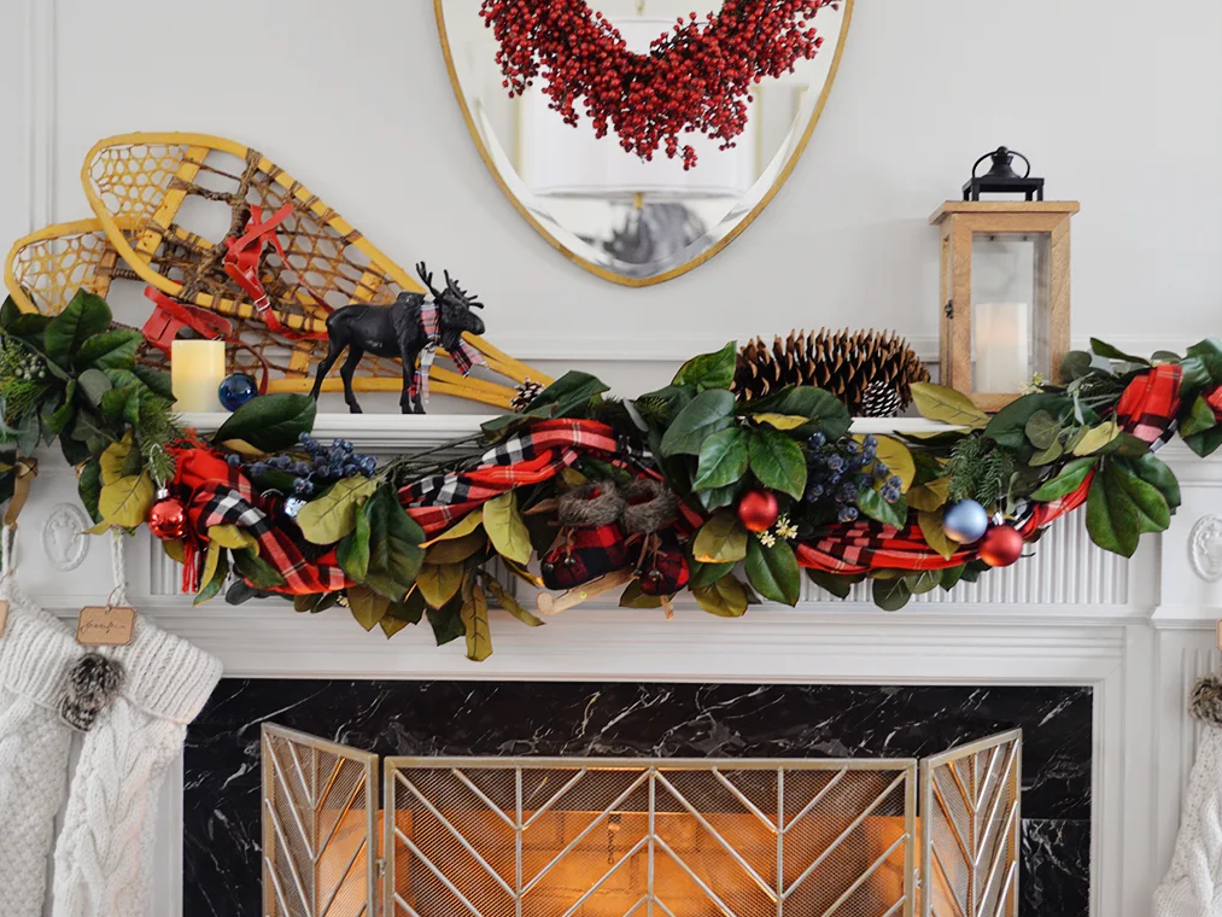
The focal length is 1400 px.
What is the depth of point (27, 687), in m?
1.94
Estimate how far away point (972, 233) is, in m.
2.00
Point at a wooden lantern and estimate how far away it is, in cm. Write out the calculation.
Pixel: (1003, 296)
Endpoints: (990, 412), (1012, 202)
Apparent size = √((1012 − 990)² + (412 − 202)²) = 211 px
True size ≈ 30.0 cm
Depth = focal length × true size ÷ apparent size = 1400 × 30.0 ÷ 211 = 199.1 cm
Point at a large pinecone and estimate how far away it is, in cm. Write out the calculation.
Pixel: (835, 369)
Endpoints: (736, 362), (925, 375)
Apparent size = √((925 − 736)² + (375 − 362)²) = 189 px
True size ≈ 26.7 cm
Depth = focal length × true size ÷ apparent size = 1400 × 26.7 ÷ 189 = 197.8 cm
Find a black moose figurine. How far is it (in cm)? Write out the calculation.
Pixel: (404, 337)
Endpoints: (315, 372), (484, 307)
Apparent size = √((484 − 315)² + (372 − 307)²) = 181 px
True size ≈ 25.0 cm
Depth = focal length × true size ÷ apparent size = 1400 × 25.0 ÷ 181 = 193.4 cm
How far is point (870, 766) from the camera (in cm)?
201.3
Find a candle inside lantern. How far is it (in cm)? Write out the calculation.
Pixel: (1000, 346)
Endpoints: (1000, 391), (1001, 303)
Apparent size = √((1001 − 1000)² + (391 − 303)²) = 88 px
True size ≈ 12.5 cm
Depth = focal length × true size ÷ apparent size = 1400 × 12.5 ÷ 88 = 198.9 cm
